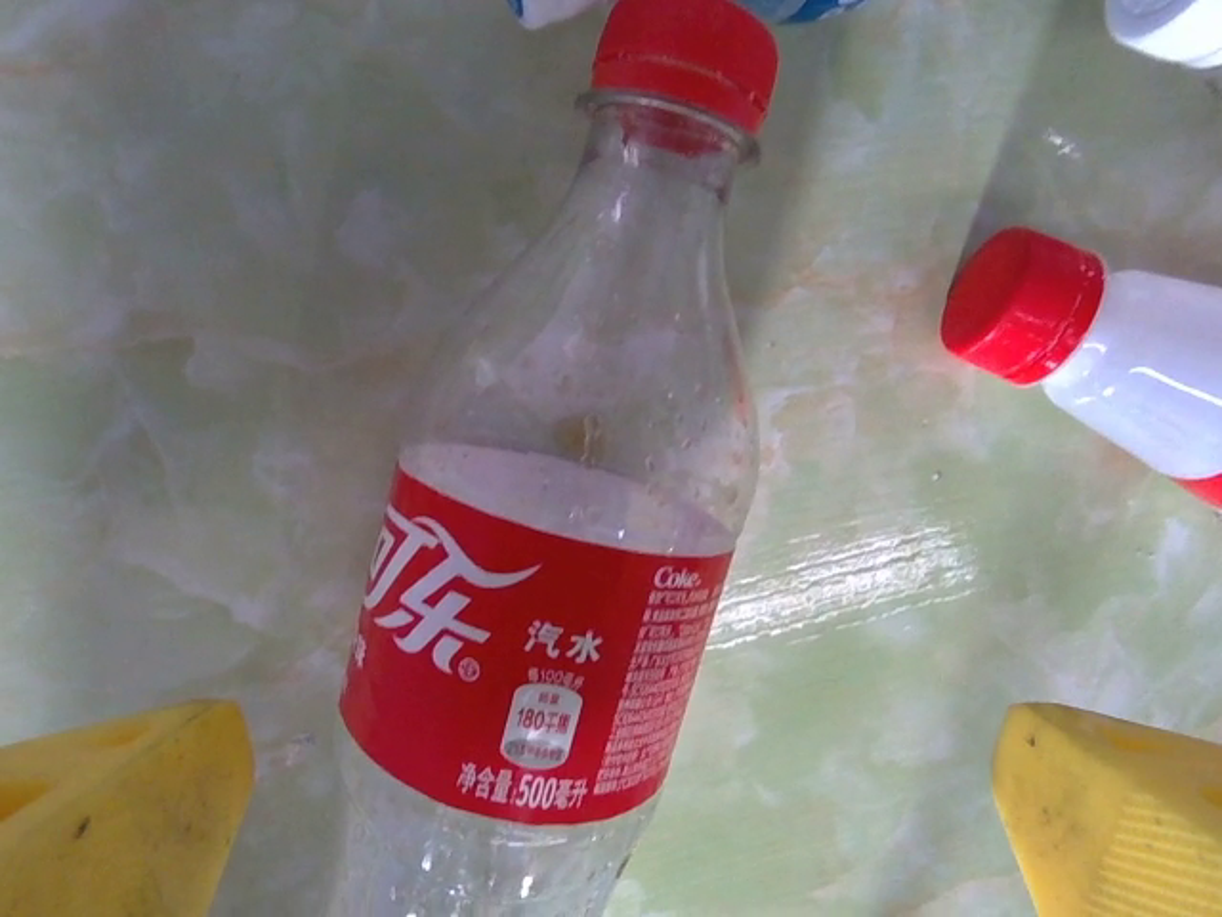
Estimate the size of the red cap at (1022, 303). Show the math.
Physical size ≈ 2.9 cm
Edge pixels: (991, 374), (1052, 238)
Apparent size = √((1052 − 991)² + (374 − 238)²) = 149 px
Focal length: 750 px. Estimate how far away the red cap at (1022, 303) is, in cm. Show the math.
Depth = focal length × physical size / apparent size = 750 × 2.9 / 149 = 14.6 cm
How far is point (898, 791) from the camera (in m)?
0.198
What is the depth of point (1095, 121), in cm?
17.2
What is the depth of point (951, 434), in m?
0.181
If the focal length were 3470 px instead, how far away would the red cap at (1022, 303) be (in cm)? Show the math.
Depth = focal length × physical size / apparent size = 3470 × 2.9 / 149 = 67.5 cm
